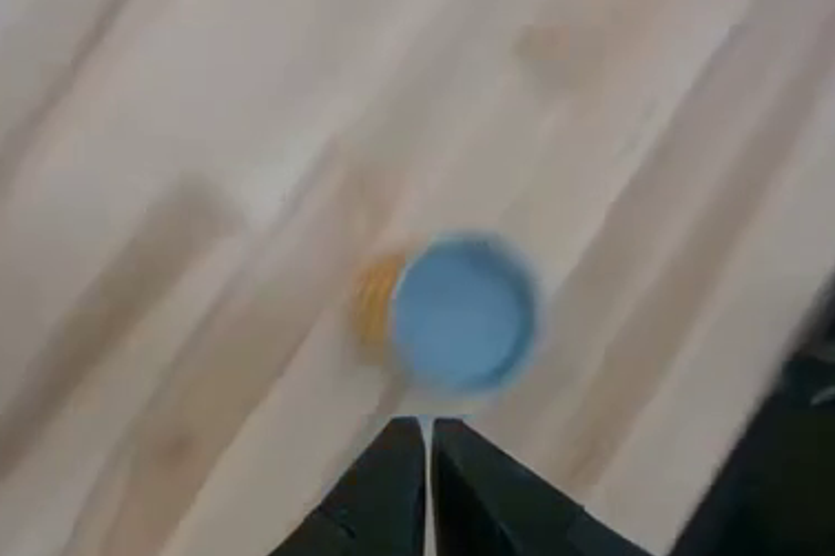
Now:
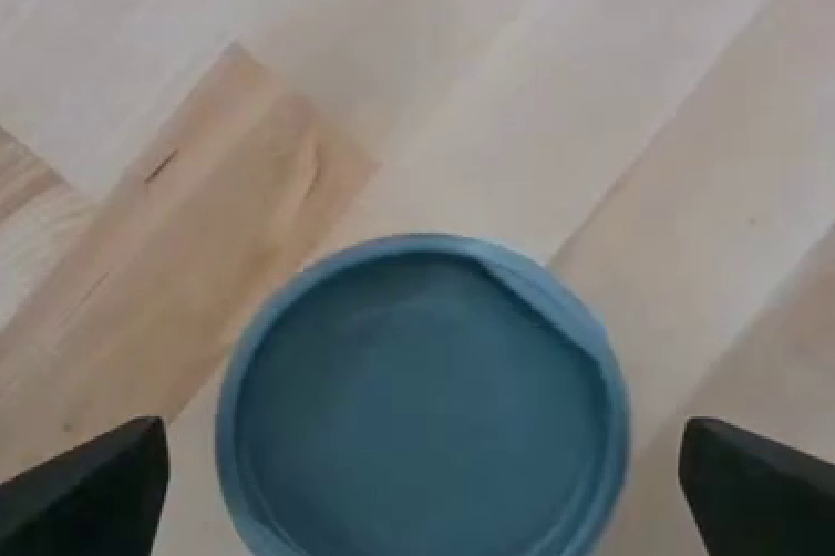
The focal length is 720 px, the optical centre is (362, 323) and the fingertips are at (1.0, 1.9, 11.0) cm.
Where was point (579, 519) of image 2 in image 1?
[520, 347]
